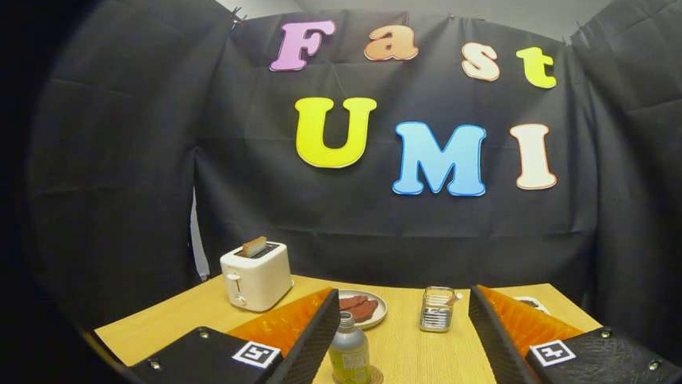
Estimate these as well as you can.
I need to know: is the bottle seen at x=350, y=352 nearer the camera than the toaster seen at x=258, y=275 is? Return a boolean.
True
How far off is the cup seen at x=437, y=309 from whoever took this picture?
50.2 cm.
Which one is less deep in the scene, the plate seen at x=379, y=315 or the spot at x=385, y=173?
The plate seen at x=379, y=315.
